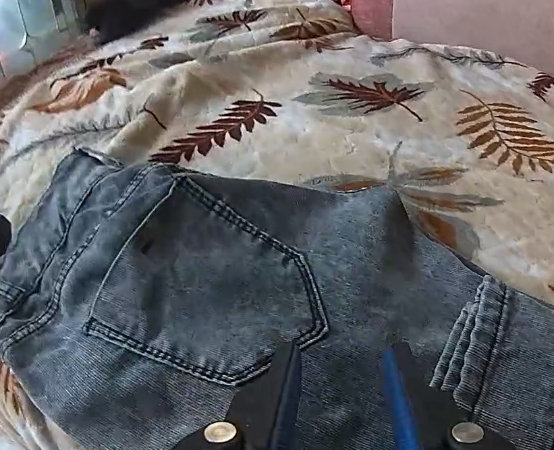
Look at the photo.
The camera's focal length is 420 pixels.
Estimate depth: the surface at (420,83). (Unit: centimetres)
47.5 centimetres
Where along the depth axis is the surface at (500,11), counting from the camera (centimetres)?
51.9 centimetres
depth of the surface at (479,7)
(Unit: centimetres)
53.6 centimetres
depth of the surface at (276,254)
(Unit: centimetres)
25.7 centimetres
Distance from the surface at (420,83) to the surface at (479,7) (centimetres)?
23.0 centimetres
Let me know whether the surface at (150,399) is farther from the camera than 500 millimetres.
Nope
